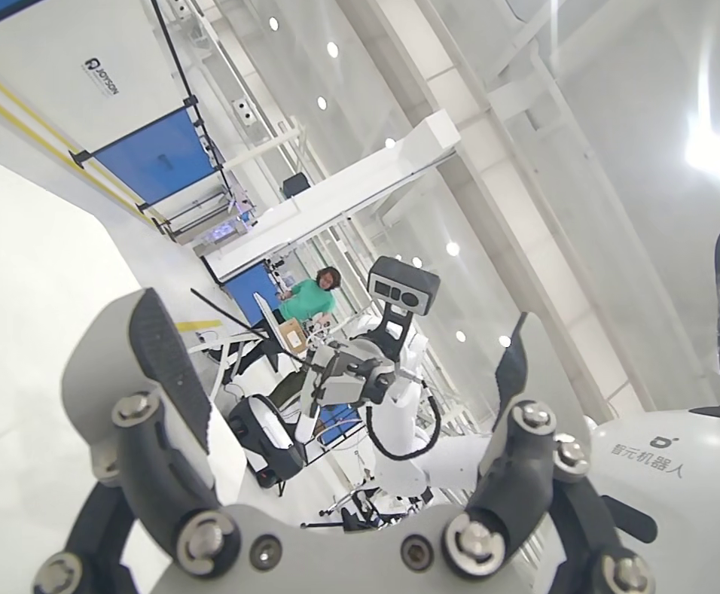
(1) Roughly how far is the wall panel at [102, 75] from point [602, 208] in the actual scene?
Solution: Looks like 4.78 m.
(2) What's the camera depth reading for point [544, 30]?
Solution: 3.59 m.
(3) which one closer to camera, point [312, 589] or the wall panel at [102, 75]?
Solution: Closer: point [312, 589]
